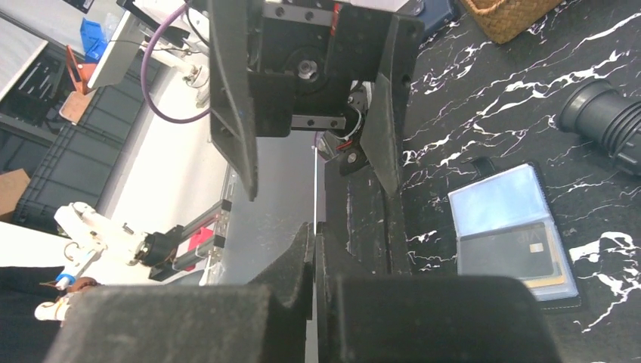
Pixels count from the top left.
Query: At what distance from the camera does the surface at column 487, row 256 appear?
Result: About 339 millimetres.
Query: does the surface at column 457, row 113 exceed 300 millimetres in distance from the camera
Result: Yes.
Query: If I'm looking through this camera, how far away is the surface at column 419, row 122?
Result: About 508 millimetres.
Query: how much further is the surface at column 33, row 228 than the surface at column 329, row 72 from the cam
Result: About 1593 millimetres.
Query: How far is the surface at column 88, row 72 from me, looking through this camera?
Result: About 2259 millimetres.
Query: Can you tell how far the surface at column 142, row 148 is from the camera?
Result: About 2214 millimetres.
